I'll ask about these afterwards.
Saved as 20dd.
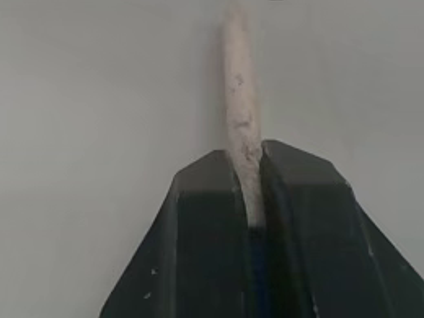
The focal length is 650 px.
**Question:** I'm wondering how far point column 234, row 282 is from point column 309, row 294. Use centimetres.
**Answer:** 0.7 cm

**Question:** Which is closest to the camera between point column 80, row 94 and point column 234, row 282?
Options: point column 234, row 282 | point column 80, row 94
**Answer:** point column 234, row 282

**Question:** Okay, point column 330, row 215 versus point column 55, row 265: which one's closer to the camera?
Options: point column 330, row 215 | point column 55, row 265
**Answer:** point column 330, row 215

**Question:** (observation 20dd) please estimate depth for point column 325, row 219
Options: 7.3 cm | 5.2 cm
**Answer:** 7.3 cm

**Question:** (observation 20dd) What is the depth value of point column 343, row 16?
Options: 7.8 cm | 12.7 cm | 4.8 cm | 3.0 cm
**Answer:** 12.7 cm

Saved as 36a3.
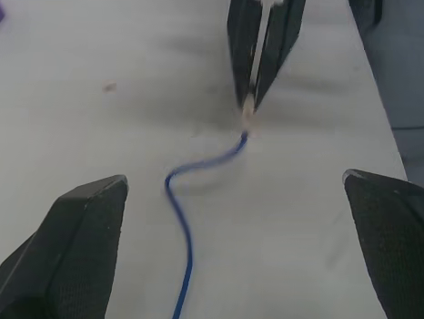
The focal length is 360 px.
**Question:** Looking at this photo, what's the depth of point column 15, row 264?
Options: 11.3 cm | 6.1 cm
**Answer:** 6.1 cm

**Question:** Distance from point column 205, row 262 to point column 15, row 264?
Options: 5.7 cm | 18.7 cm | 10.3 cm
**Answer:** 10.3 cm

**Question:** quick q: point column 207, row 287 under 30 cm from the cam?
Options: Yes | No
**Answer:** Yes

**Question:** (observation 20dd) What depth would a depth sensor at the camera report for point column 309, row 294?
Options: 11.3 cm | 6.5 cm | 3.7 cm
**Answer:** 6.5 cm

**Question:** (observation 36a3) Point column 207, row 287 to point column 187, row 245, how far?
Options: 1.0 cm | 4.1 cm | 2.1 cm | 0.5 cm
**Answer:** 2.1 cm

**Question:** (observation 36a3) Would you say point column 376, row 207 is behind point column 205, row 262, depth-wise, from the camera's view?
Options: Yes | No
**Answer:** No

